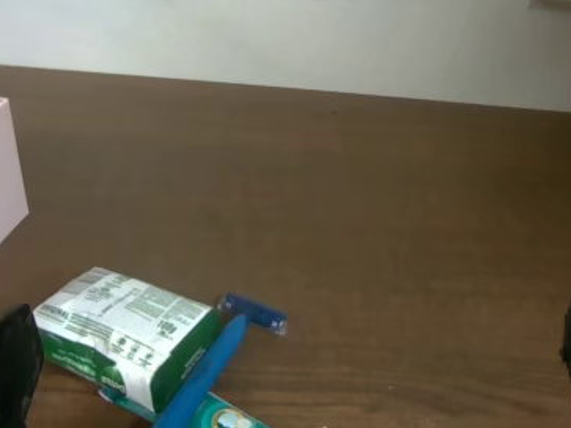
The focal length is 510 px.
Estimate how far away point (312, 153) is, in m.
0.500
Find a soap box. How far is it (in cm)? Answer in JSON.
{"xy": [128, 334], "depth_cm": 24.7}
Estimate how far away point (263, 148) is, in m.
0.496
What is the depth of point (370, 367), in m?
0.289
